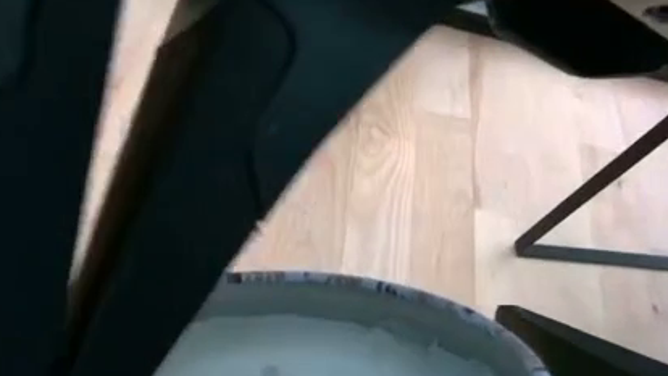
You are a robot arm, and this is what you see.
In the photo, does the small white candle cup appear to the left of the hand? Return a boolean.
False
